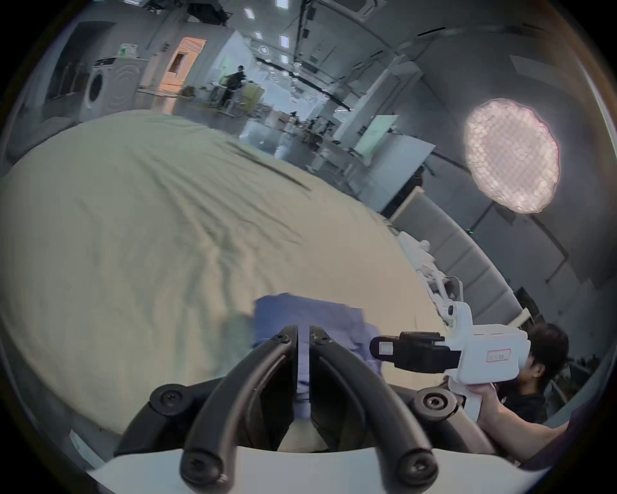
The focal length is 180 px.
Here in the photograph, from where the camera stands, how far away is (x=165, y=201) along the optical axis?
27.4 centimetres

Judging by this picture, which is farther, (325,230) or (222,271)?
(325,230)

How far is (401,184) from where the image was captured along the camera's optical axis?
8.846 feet

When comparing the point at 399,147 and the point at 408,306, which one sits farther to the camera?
the point at 399,147

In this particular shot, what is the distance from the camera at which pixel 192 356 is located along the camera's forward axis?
14.7 centimetres

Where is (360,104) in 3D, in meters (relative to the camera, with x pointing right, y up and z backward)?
(1.671, 4.633, -4.541)

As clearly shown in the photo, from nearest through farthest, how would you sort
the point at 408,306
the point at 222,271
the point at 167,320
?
1. the point at 167,320
2. the point at 222,271
3. the point at 408,306

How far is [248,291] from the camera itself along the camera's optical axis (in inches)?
10.00

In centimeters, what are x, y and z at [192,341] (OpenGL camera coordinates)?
(-12.9, -10.4, -16.0)

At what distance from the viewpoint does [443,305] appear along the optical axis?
0.673 m

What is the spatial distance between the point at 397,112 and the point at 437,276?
21.339 ft

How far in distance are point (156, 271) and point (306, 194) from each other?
0.615 m

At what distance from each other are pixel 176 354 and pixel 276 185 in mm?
587

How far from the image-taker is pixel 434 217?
41.14 inches

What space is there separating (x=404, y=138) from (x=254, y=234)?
3977 mm

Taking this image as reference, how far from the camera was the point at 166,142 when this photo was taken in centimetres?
43.3

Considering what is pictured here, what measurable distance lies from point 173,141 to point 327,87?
6.944 metres

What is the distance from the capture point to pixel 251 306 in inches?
9.40

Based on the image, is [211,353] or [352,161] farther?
[352,161]

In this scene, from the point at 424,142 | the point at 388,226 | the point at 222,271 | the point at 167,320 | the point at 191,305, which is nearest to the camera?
the point at 167,320

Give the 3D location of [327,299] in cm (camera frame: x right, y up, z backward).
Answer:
(3.6, -9.9, -33.7)

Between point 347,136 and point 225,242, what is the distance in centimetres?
609.8

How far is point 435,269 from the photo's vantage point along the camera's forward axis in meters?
0.904
